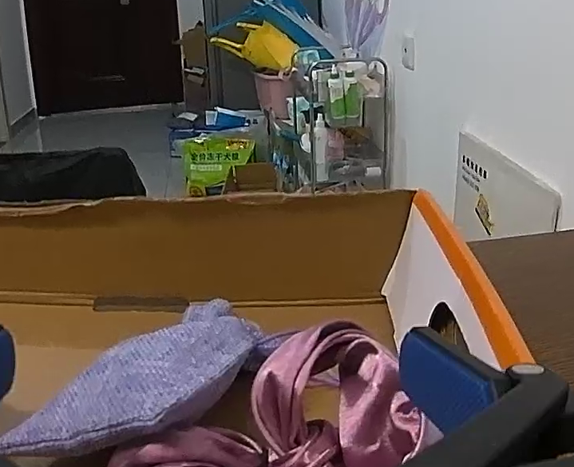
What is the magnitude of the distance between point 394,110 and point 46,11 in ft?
10.845

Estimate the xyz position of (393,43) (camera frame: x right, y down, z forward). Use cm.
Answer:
(33.0, -56.2, 171.0)

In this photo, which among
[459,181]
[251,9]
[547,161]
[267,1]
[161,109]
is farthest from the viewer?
[161,109]

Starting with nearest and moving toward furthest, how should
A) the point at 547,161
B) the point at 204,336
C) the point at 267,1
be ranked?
the point at 204,336 → the point at 547,161 → the point at 267,1

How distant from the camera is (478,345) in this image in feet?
0.689

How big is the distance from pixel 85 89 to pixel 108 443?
448.4 centimetres

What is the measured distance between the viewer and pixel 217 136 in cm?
254.9

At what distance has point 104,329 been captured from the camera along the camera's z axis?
0.324 meters

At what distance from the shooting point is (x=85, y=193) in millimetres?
1018

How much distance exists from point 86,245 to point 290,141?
6.070 ft

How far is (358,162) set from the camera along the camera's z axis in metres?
1.889

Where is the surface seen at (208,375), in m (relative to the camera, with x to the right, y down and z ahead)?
(-0.026, 0.049, 0.199)

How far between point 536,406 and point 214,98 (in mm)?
2883

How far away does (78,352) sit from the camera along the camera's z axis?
0.305 m

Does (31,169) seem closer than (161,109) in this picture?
Yes

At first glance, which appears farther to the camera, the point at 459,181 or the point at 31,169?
the point at 459,181

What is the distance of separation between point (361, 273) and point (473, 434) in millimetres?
264

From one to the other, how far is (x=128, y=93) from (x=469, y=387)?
452.6 centimetres

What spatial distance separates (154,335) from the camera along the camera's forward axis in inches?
9.01

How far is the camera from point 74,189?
101.9cm

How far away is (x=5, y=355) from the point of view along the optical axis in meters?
0.114

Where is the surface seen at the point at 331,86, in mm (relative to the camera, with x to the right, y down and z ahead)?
(132, -414, 1659)

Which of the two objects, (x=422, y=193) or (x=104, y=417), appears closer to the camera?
(x=104, y=417)
